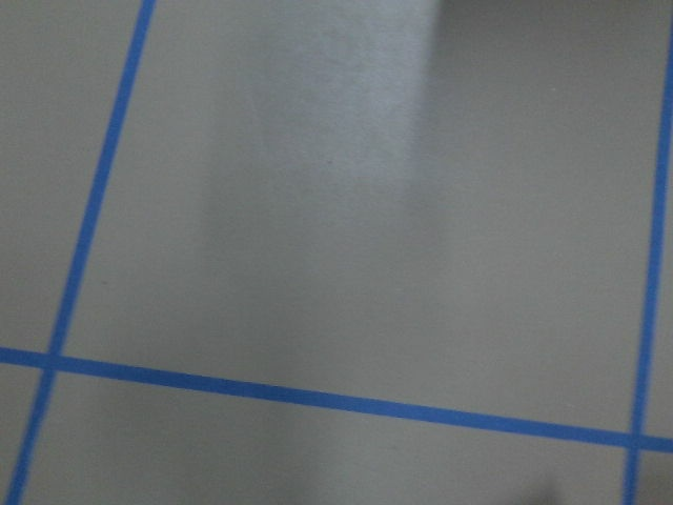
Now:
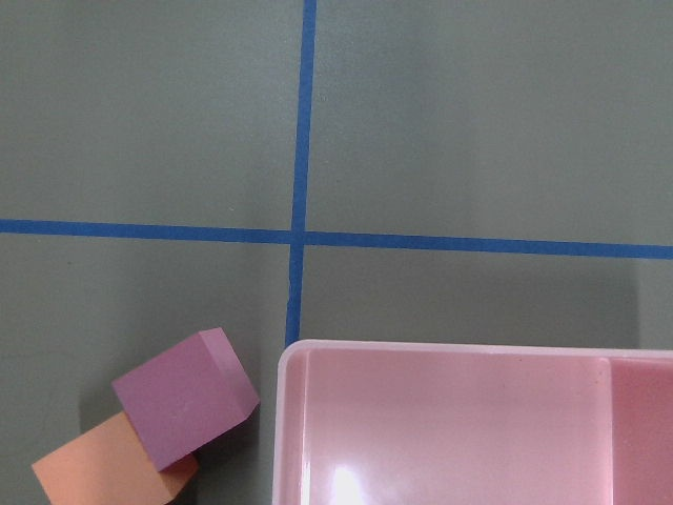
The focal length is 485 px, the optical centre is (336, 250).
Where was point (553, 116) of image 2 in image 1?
out of view
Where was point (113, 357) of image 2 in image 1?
out of view
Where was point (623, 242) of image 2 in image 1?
out of view
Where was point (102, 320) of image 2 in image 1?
out of view
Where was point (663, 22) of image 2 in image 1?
out of view
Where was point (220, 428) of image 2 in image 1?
out of view
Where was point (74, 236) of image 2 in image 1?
[420, 428]
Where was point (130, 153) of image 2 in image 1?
[483, 339]
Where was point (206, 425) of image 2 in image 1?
out of view
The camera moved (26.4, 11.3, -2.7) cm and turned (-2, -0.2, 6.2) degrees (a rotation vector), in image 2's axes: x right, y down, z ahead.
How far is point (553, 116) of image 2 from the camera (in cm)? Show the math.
Same point in image 1: out of view, so can't triangulate
Depth ≈ 38.0 cm
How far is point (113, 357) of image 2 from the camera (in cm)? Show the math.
Same point in image 1: out of view, so can't triangulate
Depth ≈ 35.1 cm
